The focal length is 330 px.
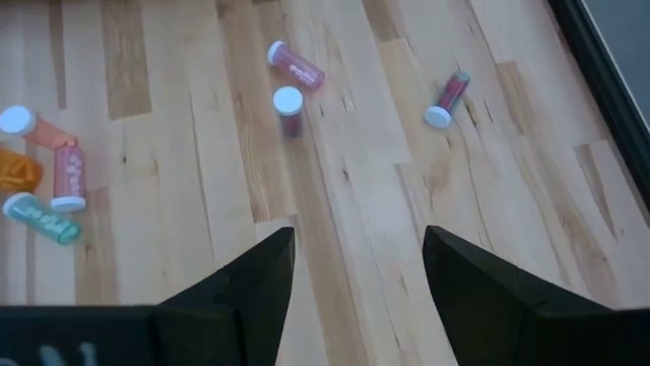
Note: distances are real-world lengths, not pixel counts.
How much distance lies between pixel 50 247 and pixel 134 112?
0.517ft

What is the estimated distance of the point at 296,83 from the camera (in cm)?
36.8

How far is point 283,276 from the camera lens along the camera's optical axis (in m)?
0.090

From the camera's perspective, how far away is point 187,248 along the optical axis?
321 mm

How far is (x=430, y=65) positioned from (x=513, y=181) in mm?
159

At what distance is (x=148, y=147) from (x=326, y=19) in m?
0.250

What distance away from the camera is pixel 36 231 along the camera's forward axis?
0.321 m

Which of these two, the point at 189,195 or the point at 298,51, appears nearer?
the point at 189,195

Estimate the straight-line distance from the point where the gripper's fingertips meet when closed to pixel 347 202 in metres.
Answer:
0.227

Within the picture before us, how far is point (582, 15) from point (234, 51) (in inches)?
16.23

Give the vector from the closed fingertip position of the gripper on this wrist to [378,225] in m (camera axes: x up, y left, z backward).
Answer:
(-0.022, -0.038, -0.222)

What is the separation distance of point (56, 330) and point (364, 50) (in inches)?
15.47

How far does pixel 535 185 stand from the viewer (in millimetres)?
345

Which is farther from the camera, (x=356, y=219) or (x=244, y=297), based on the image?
(x=356, y=219)

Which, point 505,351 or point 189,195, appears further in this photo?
point 189,195

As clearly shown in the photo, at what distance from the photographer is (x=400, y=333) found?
30.6 cm

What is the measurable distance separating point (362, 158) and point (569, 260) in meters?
0.232

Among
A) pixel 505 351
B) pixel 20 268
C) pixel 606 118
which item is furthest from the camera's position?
pixel 606 118

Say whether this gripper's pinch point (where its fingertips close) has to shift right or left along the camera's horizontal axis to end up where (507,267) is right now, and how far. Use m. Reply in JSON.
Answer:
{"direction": "right", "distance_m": 0.030}

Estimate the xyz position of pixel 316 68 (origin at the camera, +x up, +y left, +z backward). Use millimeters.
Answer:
(128, 15, -363)

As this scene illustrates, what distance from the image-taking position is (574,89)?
14.73 inches

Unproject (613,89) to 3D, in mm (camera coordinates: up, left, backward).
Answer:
(105, -314, -359)

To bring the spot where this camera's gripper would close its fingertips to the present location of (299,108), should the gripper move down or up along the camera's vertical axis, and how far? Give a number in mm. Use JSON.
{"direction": "up", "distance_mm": 87}

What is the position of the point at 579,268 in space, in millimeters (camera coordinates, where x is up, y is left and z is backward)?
(-84, -249, -324)

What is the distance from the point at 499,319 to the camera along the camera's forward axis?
64 mm

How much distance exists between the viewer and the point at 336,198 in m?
0.337

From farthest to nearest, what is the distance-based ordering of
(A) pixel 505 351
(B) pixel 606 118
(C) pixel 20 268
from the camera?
(B) pixel 606 118 → (C) pixel 20 268 → (A) pixel 505 351
